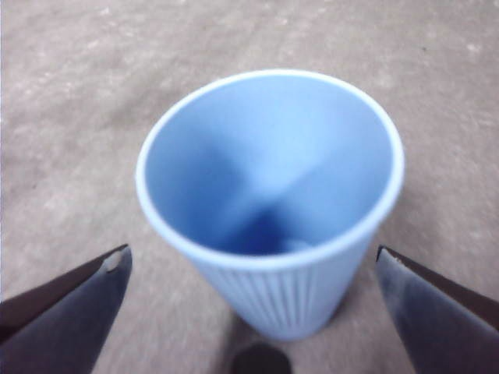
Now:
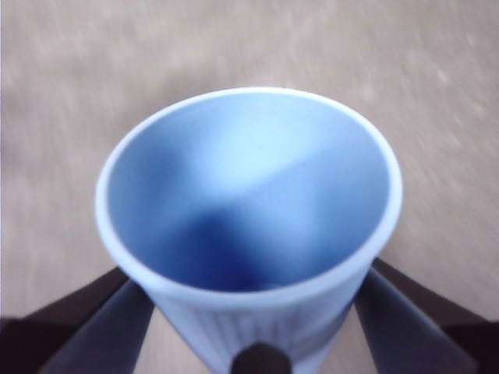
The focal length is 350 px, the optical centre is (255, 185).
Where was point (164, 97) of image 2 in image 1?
hidden
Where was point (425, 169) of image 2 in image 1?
[472, 154]
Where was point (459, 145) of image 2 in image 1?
out of view
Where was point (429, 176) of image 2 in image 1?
[479, 162]
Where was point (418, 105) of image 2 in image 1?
[448, 82]
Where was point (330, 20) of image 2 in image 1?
[330, 11]
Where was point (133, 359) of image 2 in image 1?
on the gripper
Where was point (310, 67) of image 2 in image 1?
[312, 62]
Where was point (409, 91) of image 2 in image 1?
[434, 68]
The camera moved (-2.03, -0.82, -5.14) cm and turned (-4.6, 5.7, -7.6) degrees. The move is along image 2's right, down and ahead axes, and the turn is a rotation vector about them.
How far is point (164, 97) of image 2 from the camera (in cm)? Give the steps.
Same point in image 1: hidden, so can't triangulate
Depth: about 32.2 cm
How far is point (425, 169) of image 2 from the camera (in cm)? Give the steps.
Same point in image 1: (472, 154)
Lens distortion: small
Corrected for the turn = (472, 154) rotated by (4.6, -5.7, 7.6) degrees = (432, 153)
Disparity in y = 153 - 169 = -16 px
Pixels from centre = 153 - 185 = -32 px
Depth = (focal length * move down - pixels from centre * move ahead) / disparity = (350 * (-0.82) - (-32) * (-5.14)) / (-16) = (-287 - 164.48) / (-16) = -451.48 / (-16) = 28.2 cm
